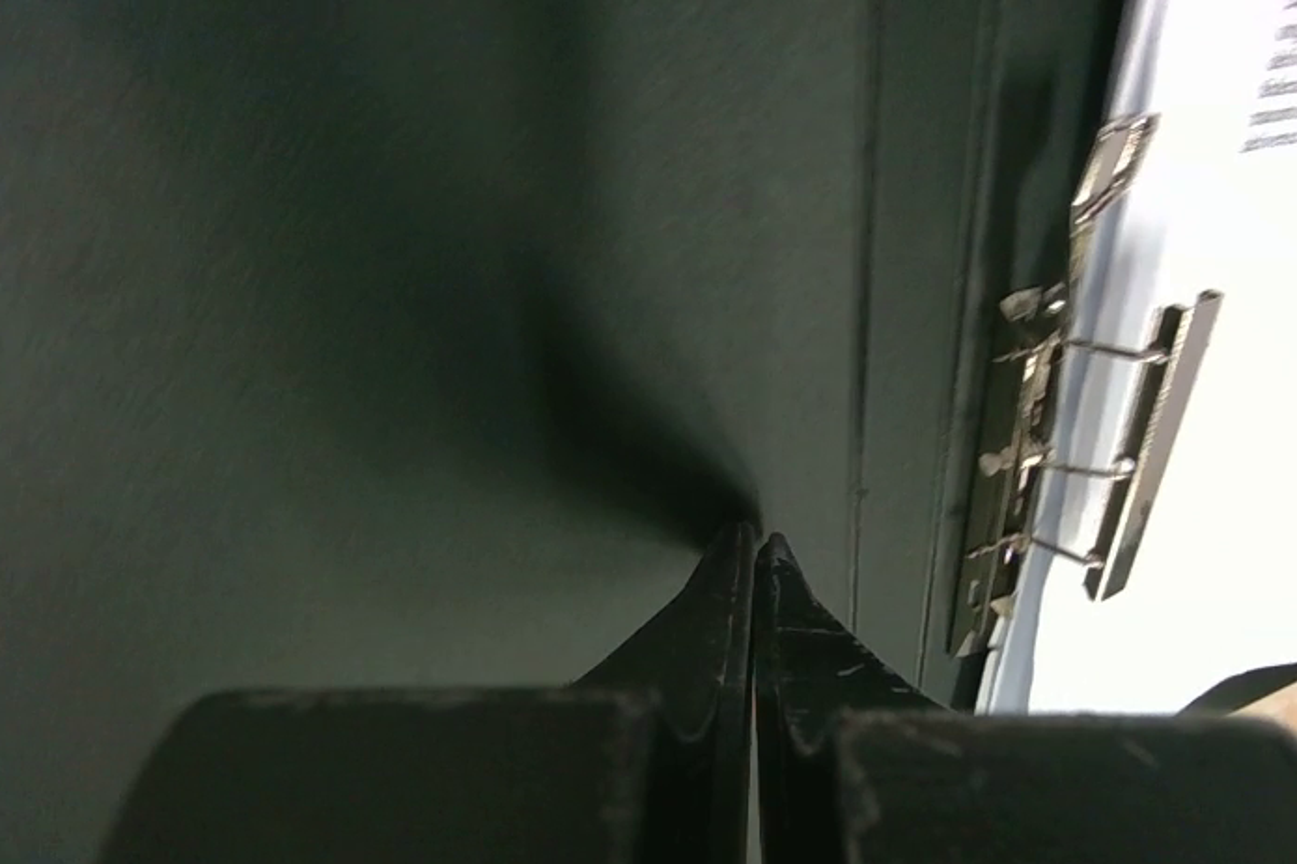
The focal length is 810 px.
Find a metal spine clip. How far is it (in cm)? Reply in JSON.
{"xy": [1019, 458], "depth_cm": 15.8}
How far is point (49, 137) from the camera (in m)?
0.083
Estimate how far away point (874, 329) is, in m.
0.138
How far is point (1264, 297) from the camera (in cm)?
16.9
